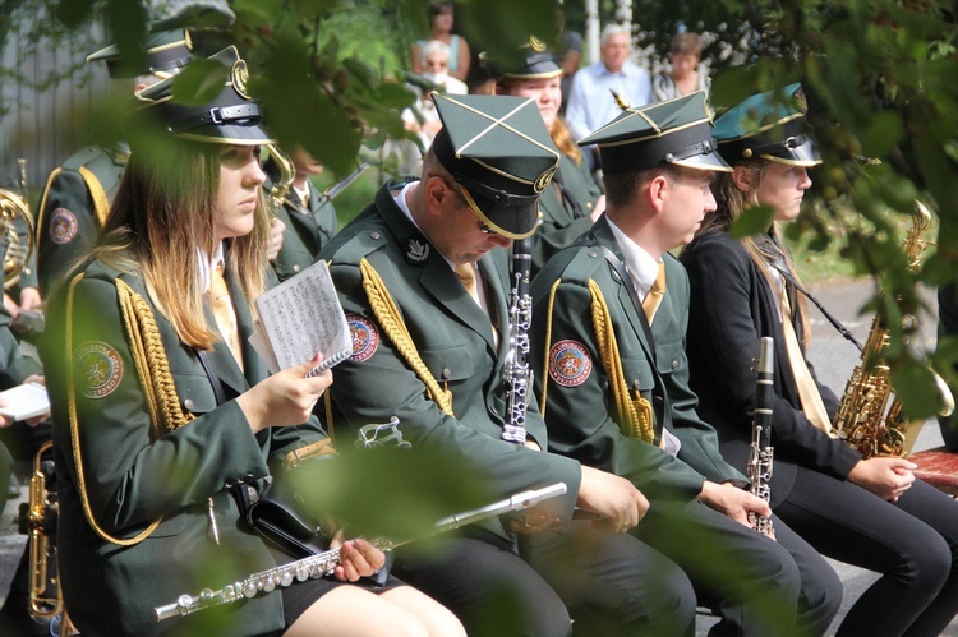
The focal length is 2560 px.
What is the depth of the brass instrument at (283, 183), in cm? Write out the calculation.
Opposite edges: (274, 143), (277, 210)
Physical size ≈ 22.9 cm
Size in pixels = √((277 − 274)² + (210 − 143)²) = 67 px
Depth = focal length × physical size / size in pixels = 2560 × 22.9 / 67 = 875.0 cm
